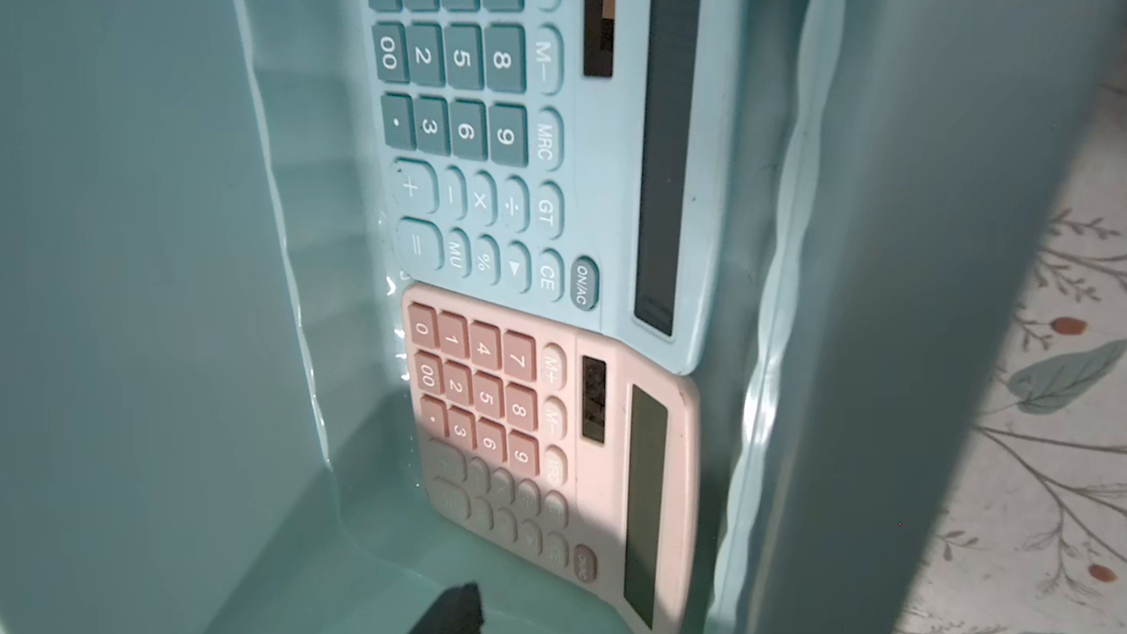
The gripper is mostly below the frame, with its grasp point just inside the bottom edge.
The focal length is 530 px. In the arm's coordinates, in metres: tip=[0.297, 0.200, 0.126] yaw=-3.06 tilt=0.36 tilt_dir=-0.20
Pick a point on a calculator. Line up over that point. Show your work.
Calculator: pixel (556, 18)
Going straight down, the gripper lands at: (717, 393)
Error right in the picture ≈ -0.056 m
Error up in the picture ≈ 0.102 m
Picture right, in the arm's axes = (cos(yaw), sin(yaw)) = (cos(-3.06), sin(-3.06)) = (-0.997, -0.082)
Picture up, in the arm's axes = (-sin(yaw), cos(yaw)) = (0.082, -0.997)
Move = error right × picture right + error up × picture up = -0.056 × (-0.997, -0.082) + 0.102 × (0.082, -0.997) = (0.064, -0.097) m
Target = tip + move = (0.297, 0.200) + (0.064, -0.097) = (0.361, 0.103) m
Distance to move = √(0.064² + (-0.097)²) = 0.116 m
Lined up before the move (within 0.02 m)? 0.116 ≥ 0.02, so no
